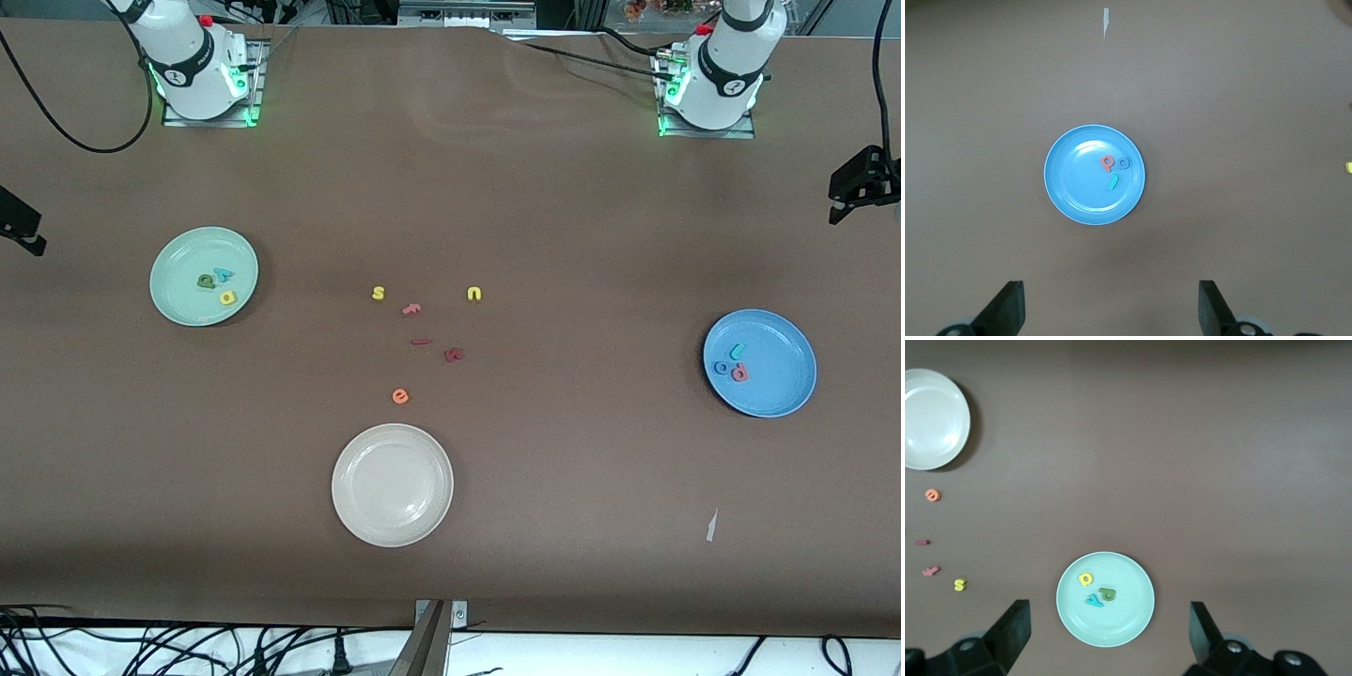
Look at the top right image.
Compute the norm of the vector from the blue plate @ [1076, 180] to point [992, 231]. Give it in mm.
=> 212
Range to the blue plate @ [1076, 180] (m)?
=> 0.597
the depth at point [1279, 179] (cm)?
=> 58.9
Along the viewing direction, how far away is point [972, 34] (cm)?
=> 58.1
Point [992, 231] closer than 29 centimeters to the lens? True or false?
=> False.
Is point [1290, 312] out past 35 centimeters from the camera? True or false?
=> True.
